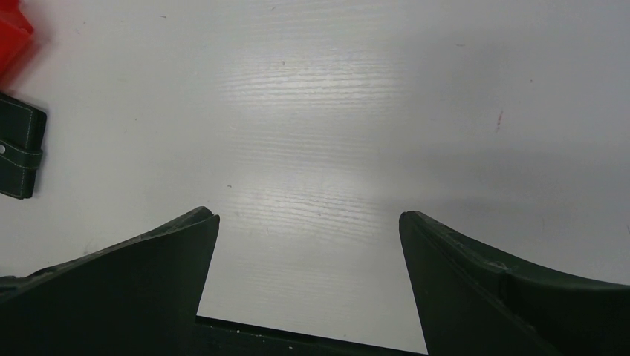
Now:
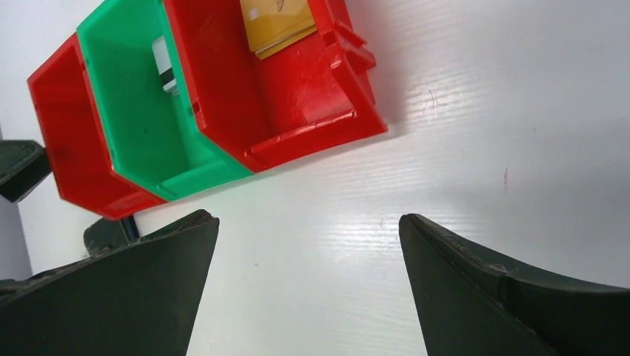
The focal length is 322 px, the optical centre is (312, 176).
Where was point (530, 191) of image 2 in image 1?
[520, 133]
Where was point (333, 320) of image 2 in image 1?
[313, 243]
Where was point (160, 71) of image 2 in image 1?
out of view
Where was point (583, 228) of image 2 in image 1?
[552, 167]
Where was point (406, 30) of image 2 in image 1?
out of view
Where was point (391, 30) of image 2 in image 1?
out of view
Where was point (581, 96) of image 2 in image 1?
[577, 58]
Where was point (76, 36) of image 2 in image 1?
out of view
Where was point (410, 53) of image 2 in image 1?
out of view
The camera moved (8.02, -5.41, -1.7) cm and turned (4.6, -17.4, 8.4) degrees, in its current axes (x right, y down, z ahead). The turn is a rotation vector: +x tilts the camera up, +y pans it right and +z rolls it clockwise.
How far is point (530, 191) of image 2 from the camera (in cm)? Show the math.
In image 1: (520, 133)
Lens distortion: small
Corrected for the turn = (520, 133) rotated by (-4.6, 17.4, -8.4) degrees = (684, 103)
Disparity in x = 684 - 530 = 154 px
Pixels from centre = 684 - 312 = 372 px
Depth = (focal length * move right - pixels from centre * move ahead) / disparity = (322 * 8.02 - 372 * (-1.7)) / 154 = (2582.44 - (-632.4)) / 154 = 3214.84 / 154 = 20.9 cm
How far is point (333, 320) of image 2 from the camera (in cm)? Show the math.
In image 1: (313, 243)
Lens distortion: small
Corrected for the turn = (313, 243) rotated by (-4.6, 17.4, -8.4) degrees = (428, 267)
Disparity in x = 428 - 333 = 95 px
Pixels from centre = 428 - 312 = 116 px
Depth = (focal length * move right - pixels from centre * move ahead) / disparity = (322 * 8.02 - 116 * (-1.7)) / 95 = (2582.44 - (-197.2)) / 95 = 2779.64 / 95 = 29.3 cm
